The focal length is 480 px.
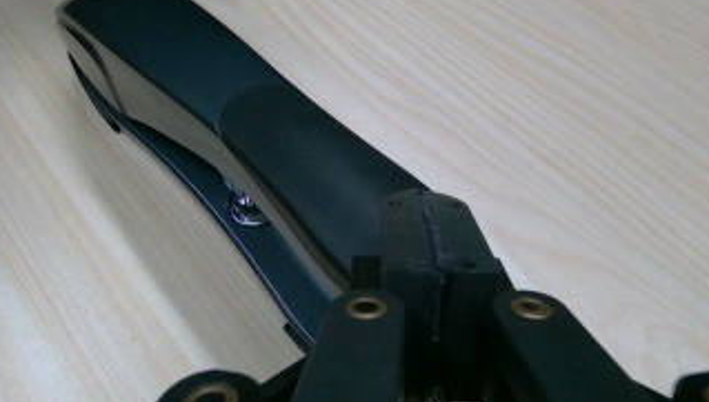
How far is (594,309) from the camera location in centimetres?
20.1

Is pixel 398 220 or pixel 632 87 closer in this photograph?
pixel 398 220

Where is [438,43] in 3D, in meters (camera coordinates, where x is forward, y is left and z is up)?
(0.281, -0.050, 0.092)

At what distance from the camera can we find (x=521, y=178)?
0.235m

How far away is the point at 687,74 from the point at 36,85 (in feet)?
1.188

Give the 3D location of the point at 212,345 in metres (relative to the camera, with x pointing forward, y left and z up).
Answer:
(0.191, 0.055, -0.056)

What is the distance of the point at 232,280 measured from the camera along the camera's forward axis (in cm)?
20.4

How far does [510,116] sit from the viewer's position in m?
0.255

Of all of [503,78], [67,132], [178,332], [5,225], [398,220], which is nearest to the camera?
[398,220]

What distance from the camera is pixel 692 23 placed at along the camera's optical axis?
0.984 ft

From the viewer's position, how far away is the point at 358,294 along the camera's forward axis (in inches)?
3.03

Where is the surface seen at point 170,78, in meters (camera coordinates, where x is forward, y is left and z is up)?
(0.169, 0.063, 0.042)

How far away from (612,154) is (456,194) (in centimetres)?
8.9

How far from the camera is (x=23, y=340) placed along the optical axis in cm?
19.0

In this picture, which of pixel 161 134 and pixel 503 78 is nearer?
pixel 161 134

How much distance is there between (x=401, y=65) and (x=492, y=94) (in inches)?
2.09

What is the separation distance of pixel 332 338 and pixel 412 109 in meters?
0.203

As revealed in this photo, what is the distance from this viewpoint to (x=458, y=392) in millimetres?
82

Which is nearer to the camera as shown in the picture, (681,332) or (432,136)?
(681,332)

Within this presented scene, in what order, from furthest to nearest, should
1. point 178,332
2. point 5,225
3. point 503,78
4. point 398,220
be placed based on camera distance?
point 503,78, point 5,225, point 178,332, point 398,220

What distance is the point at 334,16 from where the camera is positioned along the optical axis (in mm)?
289

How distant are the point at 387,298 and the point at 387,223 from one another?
0.022 meters
